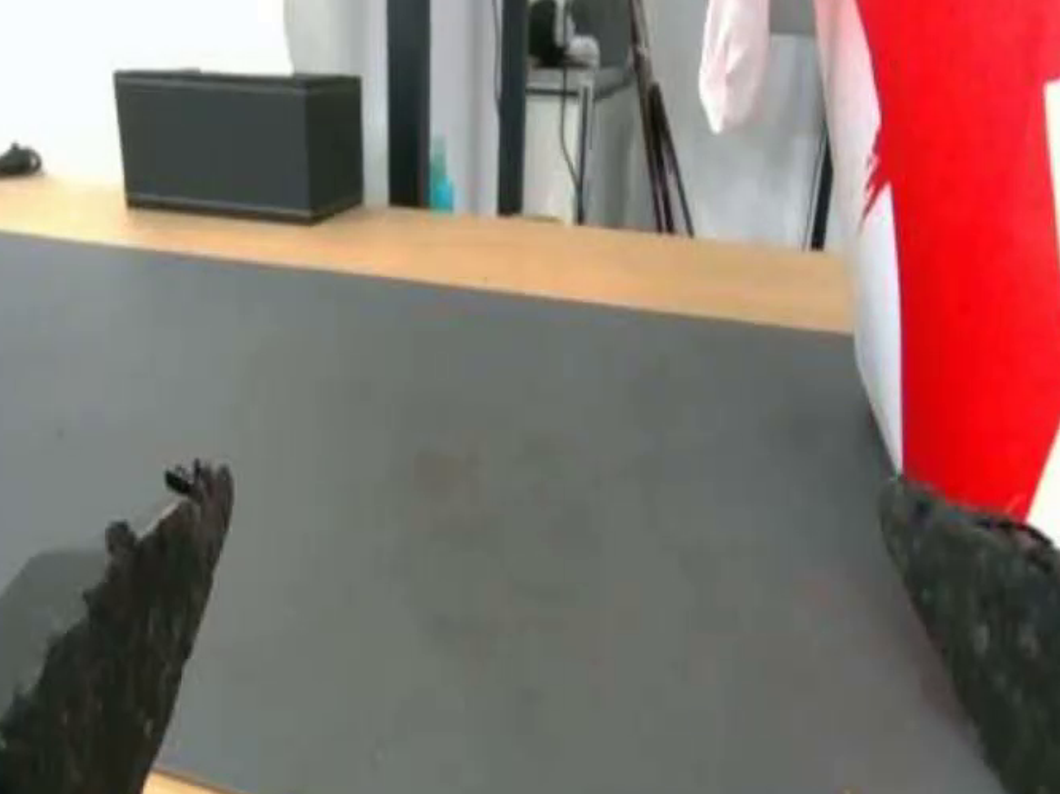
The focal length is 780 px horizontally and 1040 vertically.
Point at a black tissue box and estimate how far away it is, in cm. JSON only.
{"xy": [225, 145], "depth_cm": 72.1}
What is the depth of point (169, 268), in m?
0.596
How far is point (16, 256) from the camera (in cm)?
61.6
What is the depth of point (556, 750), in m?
0.232
